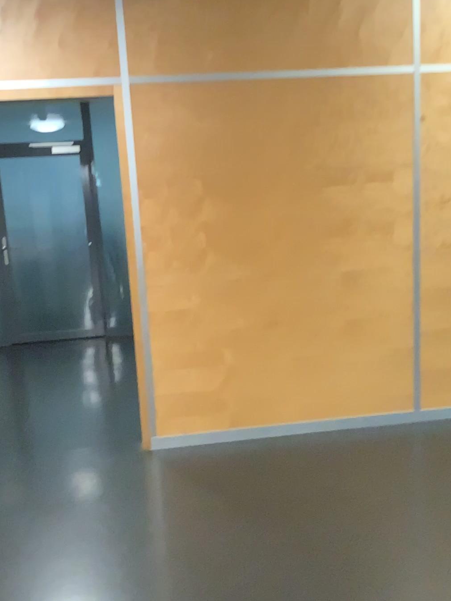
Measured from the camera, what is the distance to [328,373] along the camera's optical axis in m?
4.27

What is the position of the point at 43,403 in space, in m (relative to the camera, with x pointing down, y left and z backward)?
(0.71, 1.26, -4.86)

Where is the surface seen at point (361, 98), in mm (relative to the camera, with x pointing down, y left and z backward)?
(-1143, -772, -4089)

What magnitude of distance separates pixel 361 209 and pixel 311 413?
1254 millimetres

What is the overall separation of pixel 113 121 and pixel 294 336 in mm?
1591

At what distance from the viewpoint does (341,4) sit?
4005 mm

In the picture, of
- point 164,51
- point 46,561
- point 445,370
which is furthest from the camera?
point 445,370

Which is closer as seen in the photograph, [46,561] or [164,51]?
[46,561]

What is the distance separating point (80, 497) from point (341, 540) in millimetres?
1320

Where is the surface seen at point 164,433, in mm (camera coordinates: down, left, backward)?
(791, 365, -4179)

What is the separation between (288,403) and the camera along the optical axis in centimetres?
426

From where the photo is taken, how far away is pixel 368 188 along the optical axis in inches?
163

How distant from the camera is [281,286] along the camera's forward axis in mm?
4151

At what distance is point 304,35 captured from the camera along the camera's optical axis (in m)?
3.99

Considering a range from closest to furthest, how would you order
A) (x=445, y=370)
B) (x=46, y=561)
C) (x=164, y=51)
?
(x=46, y=561)
(x=164, y=51)
(x=445, y=370)

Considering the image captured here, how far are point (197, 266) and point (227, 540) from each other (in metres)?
1.62

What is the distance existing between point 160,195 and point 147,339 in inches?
32.1

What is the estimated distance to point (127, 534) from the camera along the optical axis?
3.09 m

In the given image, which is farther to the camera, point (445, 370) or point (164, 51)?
point (445, 370)

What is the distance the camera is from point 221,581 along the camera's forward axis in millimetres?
2666

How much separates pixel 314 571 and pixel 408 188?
2362 millimetres

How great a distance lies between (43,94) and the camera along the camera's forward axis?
3741 millimetres
